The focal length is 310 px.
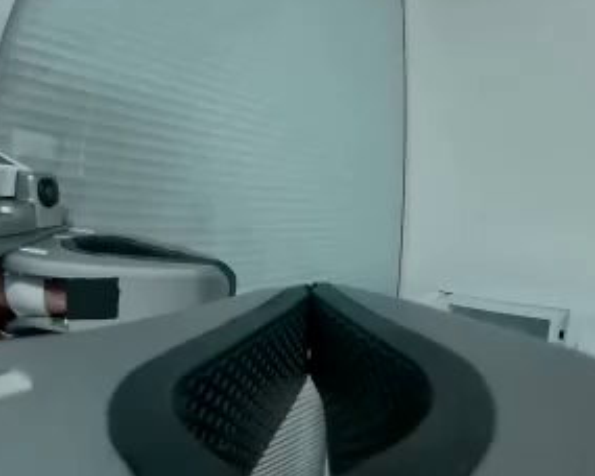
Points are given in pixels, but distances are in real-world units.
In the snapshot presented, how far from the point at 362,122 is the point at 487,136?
21.82 inches

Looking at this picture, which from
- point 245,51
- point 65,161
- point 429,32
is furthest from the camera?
point 429,32

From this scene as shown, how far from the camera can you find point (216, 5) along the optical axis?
525 mm

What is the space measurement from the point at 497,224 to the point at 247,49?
1.031 meters

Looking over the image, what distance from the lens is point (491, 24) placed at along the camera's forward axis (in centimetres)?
91.5

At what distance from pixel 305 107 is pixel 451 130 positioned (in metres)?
0.734

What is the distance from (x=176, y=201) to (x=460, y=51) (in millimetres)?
1217

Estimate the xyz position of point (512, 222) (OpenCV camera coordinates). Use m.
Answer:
(0.764, -0.016, 1.006)

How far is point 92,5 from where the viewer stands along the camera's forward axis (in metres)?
0.394

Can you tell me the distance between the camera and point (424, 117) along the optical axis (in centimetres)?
104.9

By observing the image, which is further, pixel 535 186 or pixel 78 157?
pixel 535 186

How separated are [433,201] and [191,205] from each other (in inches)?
35.51

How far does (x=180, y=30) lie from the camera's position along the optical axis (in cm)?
49.9

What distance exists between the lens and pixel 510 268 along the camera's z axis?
1028mm

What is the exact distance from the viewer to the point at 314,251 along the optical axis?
80.8 cm

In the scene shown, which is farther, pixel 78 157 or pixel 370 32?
pixel 370 32

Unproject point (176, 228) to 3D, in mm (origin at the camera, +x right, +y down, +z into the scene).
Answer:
(-224, -11, 581)

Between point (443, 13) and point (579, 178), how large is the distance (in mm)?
891

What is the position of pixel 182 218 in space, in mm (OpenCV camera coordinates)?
(-215, -31, 585)

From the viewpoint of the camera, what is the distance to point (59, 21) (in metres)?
0.373

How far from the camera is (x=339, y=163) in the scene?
32.38 inches

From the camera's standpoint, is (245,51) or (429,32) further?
(429,32)

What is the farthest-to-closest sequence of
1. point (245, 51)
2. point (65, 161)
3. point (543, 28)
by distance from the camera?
point (543, 28) → point (245, 51) → point (65, 161)
